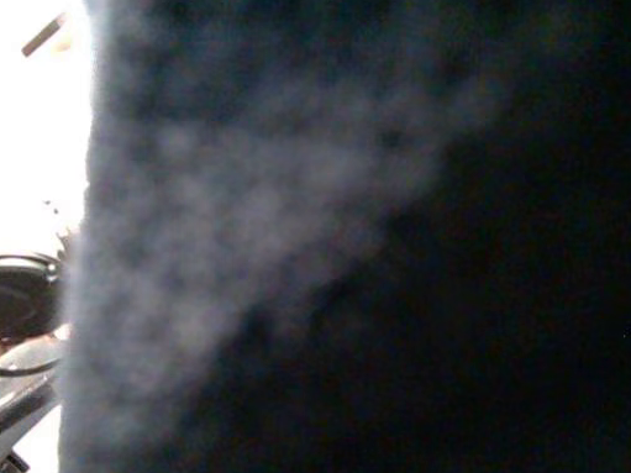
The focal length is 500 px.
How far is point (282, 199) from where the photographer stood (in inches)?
2.49

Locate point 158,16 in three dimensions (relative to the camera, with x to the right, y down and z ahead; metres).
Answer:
(-0.017, -0.024, 0.055)

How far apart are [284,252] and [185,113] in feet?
0.070

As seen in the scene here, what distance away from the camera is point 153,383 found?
6.8cm

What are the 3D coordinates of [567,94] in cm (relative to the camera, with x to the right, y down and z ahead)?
(2.9, -1.6, 5.7)

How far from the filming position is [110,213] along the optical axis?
0.065 metres

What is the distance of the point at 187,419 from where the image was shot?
69mm

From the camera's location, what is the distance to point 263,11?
0.177ft

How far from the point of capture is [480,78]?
0.053m

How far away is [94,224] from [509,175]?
54mm

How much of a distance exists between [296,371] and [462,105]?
0.041 meters

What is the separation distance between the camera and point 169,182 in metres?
0.058

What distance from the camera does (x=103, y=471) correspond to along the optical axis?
0.066m

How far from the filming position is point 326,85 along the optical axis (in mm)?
54

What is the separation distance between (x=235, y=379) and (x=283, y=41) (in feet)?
0.146

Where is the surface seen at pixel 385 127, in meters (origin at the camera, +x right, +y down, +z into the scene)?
(0.008, -0.012, 0.056)
